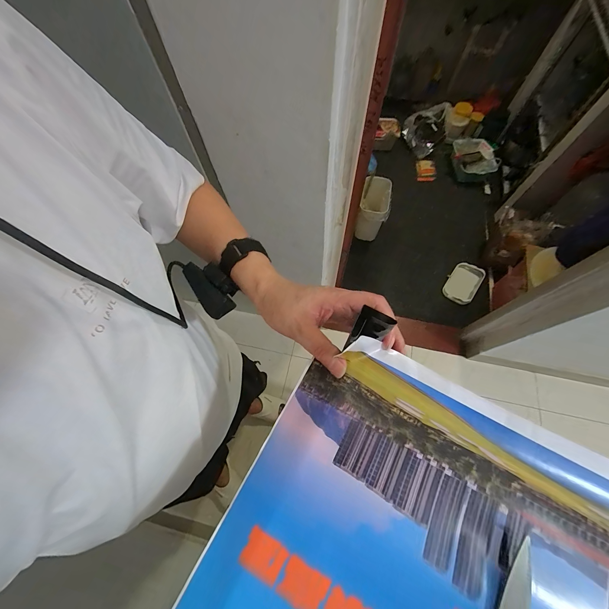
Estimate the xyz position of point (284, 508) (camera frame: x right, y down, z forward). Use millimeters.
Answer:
(-16, 158, 205)

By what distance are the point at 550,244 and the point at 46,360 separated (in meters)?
1.535

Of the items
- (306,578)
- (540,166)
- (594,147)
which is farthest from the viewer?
(540,166)

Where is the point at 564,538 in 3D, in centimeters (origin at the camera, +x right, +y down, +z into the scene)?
(18.8, 17.0, 19.2)

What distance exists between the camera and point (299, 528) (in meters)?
0.199

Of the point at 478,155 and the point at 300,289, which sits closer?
the point at 300,289

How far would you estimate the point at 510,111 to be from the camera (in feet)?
4.920

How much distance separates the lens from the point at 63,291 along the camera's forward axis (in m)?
0.165

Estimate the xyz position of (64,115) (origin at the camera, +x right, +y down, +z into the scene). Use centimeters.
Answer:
(-15.6, -12.3, 17.3)

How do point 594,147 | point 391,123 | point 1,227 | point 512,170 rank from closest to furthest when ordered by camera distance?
point 1,227 < point 594,147 < point 512,170 < point 391,123

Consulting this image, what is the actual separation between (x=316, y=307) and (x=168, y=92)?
1.494ft

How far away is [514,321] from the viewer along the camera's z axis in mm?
939

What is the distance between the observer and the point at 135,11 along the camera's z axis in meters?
0.348

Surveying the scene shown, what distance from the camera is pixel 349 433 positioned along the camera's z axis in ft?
0.734

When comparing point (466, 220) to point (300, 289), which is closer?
point (300, 289)

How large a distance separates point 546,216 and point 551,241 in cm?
12.6

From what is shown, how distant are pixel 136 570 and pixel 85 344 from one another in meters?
0.981

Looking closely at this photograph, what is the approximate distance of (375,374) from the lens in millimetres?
240

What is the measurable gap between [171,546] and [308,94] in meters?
1.288

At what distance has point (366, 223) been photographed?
144.7 centimetres

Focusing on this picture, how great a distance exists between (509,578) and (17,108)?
0.427 m

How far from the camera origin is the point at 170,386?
0.874 feet

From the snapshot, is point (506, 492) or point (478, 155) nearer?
point (506, 492)
